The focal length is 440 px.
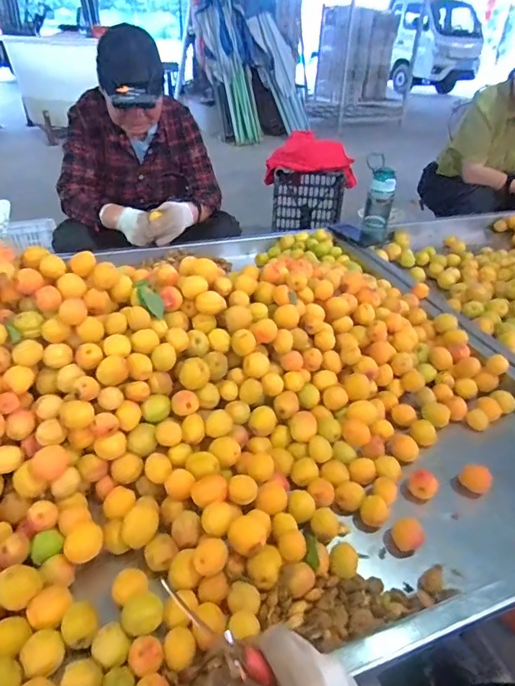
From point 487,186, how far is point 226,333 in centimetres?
140.4

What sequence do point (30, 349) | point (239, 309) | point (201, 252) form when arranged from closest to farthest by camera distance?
1. point (30, 349)
2. point (239, 309)
3. point (201, 252)

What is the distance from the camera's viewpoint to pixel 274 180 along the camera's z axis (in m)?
1.912

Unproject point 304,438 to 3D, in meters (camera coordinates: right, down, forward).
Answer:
(0.071, 0.142, 0.670)

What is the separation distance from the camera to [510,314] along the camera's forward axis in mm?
957

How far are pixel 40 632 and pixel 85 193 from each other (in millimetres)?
1042

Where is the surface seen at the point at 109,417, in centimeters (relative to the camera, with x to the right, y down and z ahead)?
(-19.8, 9.9, 60.4)

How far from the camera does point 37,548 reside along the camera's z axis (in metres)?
0.540

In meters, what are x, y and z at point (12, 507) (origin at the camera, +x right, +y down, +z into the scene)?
(-0.304, 0.204, 0.565)

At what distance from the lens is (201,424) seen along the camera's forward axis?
0.649m

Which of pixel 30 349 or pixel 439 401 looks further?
pixel 439 401

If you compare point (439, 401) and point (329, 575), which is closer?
point (329, 575)

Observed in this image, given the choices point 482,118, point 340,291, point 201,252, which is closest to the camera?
point 340,291

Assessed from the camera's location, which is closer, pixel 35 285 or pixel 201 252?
pixel 35 285

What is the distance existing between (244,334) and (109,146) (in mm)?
854

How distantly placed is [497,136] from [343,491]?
1.483 metres

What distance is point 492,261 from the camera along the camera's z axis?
1.188 metres

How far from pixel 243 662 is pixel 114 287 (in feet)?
1.721

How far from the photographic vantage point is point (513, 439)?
2.413 ft

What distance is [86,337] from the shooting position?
0.640 m

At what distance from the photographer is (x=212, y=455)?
61.9 cm

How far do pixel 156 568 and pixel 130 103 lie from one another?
97.2 centimetres

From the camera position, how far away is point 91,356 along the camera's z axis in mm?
619
